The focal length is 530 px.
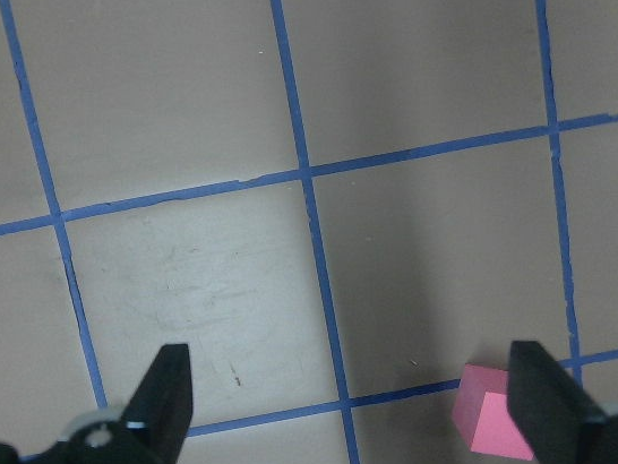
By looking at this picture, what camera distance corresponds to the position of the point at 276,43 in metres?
0.478

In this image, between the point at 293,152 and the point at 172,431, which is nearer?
the point at 172,431

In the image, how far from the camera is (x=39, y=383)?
1.719ft

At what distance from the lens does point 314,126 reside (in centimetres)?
49.1

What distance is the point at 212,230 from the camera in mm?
505

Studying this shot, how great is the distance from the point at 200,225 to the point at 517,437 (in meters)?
0.348

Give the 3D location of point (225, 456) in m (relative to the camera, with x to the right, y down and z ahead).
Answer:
(-0.085, 0.229, 0.543)

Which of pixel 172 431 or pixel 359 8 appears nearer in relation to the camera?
pixel 172 431

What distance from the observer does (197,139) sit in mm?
490

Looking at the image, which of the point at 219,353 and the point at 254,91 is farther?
the point at 219,353

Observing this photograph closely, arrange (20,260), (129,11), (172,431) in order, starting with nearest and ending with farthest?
(172,431), (129,11), (20,260)

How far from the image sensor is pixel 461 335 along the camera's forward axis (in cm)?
53.0

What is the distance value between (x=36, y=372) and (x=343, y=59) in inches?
16.66

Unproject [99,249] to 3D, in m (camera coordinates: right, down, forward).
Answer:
(-0.200, 0.017, 0.504)

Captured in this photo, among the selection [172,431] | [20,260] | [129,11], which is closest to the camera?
[172,431]

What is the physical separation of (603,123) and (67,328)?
1.810 feet

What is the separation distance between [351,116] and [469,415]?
302 mm

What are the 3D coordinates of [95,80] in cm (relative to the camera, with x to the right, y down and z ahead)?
(-19.4, -13.7, 47.9)

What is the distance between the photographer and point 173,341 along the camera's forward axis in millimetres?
522

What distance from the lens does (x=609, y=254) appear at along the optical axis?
521 mm

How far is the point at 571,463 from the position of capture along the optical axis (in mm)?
105

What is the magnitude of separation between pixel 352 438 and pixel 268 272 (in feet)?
0.637
